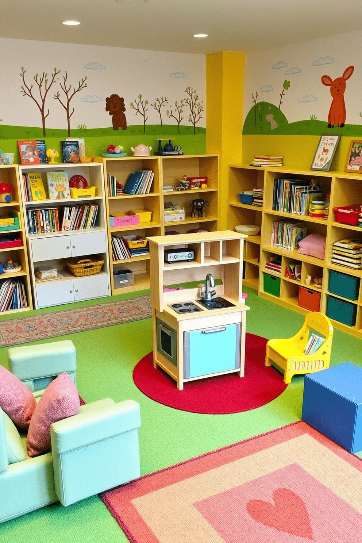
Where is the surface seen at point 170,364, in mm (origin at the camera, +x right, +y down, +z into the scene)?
(-83, 716, 3670)

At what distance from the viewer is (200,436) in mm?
3002

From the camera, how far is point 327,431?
9.76 feet

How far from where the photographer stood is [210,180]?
19.7ft

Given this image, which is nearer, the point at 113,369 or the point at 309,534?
the point at 309,534

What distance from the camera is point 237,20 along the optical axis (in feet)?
13.3

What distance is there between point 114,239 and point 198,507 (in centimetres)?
359

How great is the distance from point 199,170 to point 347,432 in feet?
13.5

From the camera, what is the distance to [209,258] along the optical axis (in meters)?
3.76

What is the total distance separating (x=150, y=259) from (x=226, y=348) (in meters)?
0.89

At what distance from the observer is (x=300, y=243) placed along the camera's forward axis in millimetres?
5020

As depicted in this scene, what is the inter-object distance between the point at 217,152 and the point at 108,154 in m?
1.46

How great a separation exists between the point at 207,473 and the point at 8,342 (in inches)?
95.4

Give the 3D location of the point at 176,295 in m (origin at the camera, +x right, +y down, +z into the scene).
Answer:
(-0.04, 0.19, 3.78)

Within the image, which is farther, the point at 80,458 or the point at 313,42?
the point at 313,42

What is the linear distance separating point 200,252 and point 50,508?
77.0 inches

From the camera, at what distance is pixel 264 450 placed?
2.85 meters

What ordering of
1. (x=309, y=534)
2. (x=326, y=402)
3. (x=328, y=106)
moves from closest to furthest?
(x=309, y=534) < (x=326, y=402) < (x=328, y=106)

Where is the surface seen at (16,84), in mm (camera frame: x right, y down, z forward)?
(-1692, -1933, 4914)

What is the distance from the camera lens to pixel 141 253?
18.9 ft

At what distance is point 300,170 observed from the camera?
16.2 ft

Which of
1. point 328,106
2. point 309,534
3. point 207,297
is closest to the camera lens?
point 309,534

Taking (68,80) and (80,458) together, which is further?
(68,80)
